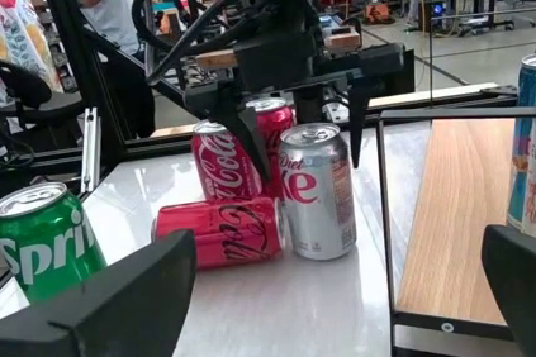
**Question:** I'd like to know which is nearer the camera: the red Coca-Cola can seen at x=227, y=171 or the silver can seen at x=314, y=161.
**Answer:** the silver can

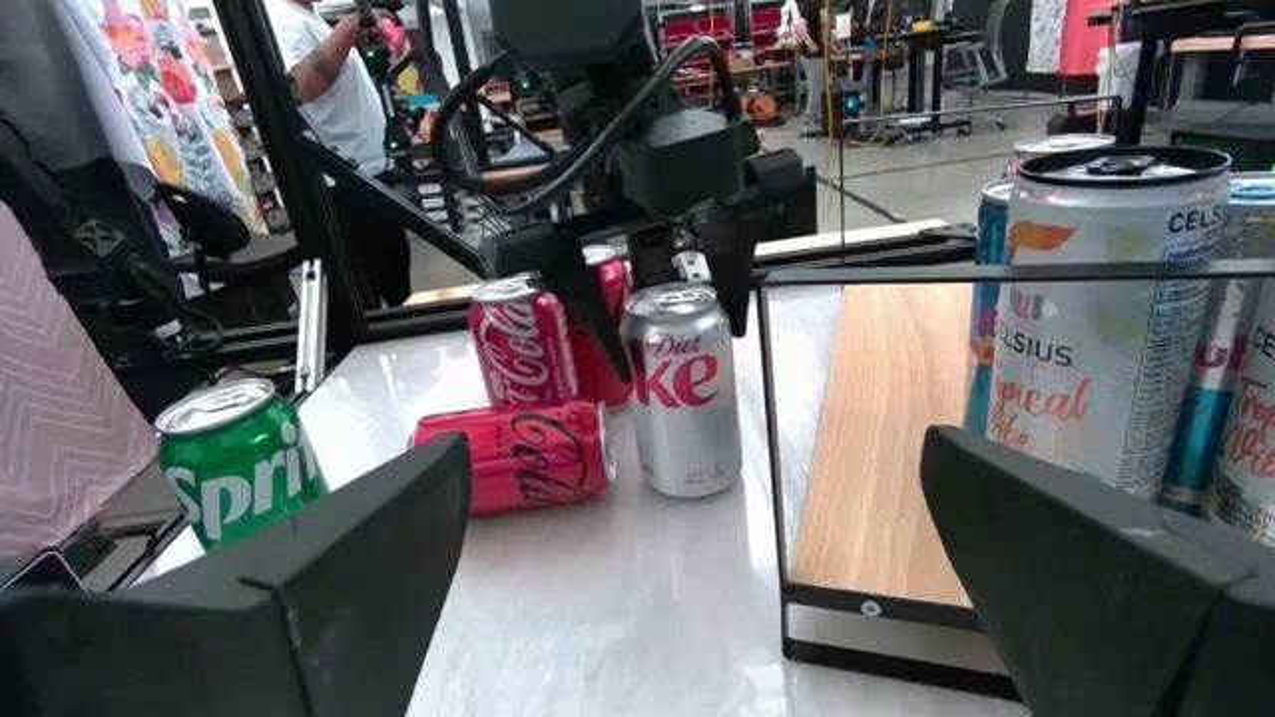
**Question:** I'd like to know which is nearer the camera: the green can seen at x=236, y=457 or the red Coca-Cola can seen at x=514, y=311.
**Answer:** the green can

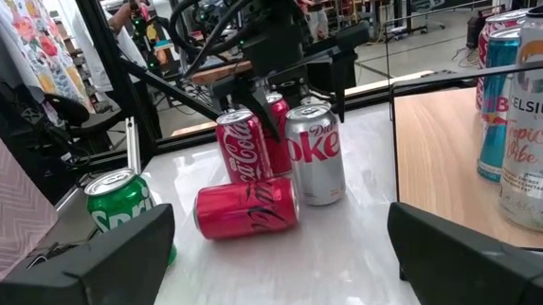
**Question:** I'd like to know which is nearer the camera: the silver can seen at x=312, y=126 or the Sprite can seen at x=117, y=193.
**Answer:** the Sprite can

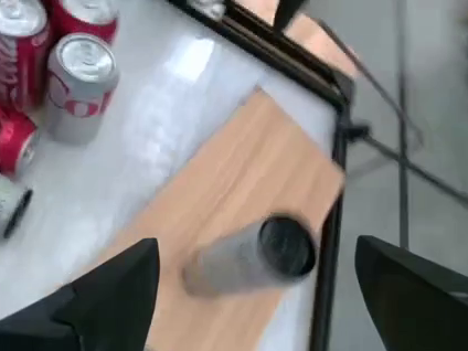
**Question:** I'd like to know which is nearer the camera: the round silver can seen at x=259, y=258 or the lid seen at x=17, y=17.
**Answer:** the round silver can

